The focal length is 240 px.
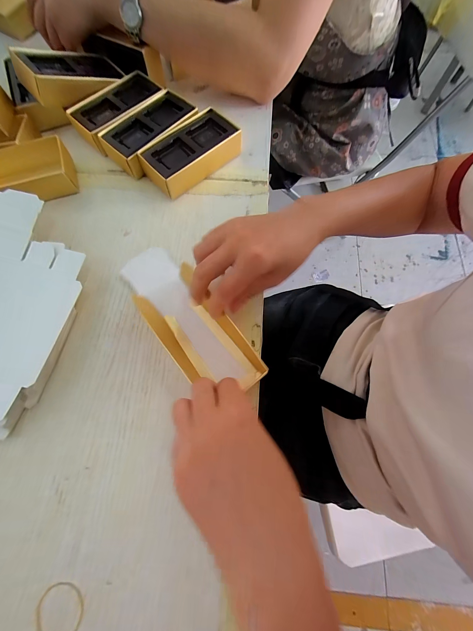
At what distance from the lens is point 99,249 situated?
10.86 inches

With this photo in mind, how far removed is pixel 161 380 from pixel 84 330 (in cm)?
9.6

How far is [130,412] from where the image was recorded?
22.3 cm

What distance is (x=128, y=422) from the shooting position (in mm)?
220

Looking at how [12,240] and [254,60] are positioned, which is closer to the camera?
[12,240]

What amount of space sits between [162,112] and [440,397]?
0.433m

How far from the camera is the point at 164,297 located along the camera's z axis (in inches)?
10.04

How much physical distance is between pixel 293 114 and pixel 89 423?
743 mm

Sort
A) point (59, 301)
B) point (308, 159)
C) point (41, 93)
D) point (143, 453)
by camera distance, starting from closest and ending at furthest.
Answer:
point (143, 453)
point (59, 301)
point (41, 93)
point (308, 159)

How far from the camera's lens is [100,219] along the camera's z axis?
292 millimetres

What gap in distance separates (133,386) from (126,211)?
0.206 meters

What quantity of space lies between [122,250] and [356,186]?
269mm

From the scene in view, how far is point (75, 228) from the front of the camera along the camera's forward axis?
28.6cm

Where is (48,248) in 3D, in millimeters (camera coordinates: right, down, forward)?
(-188, -67, 242)

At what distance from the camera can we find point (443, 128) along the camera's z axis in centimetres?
133.3

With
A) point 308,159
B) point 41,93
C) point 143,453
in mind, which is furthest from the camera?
point 308,159

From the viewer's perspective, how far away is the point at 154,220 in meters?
0.289

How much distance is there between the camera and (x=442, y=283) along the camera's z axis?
0.998m

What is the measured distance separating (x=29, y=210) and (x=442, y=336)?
0.416 meters

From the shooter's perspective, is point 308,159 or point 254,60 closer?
point 254,60

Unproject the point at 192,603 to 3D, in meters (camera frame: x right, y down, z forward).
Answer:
(-0.033, 0.213, 0.179)

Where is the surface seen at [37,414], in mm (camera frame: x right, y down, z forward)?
(-183, 91, 222)

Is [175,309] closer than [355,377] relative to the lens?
Yes
